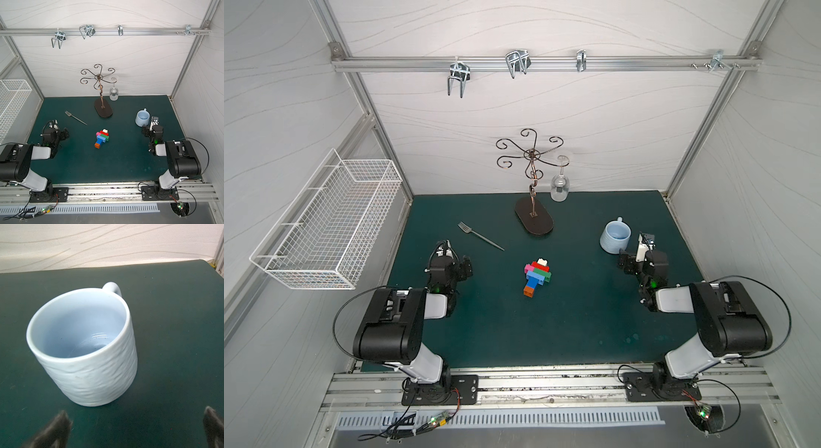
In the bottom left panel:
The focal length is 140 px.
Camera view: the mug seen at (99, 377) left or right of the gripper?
left
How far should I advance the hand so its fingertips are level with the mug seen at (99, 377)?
Roughly 1.6 inches ahead of the tips.
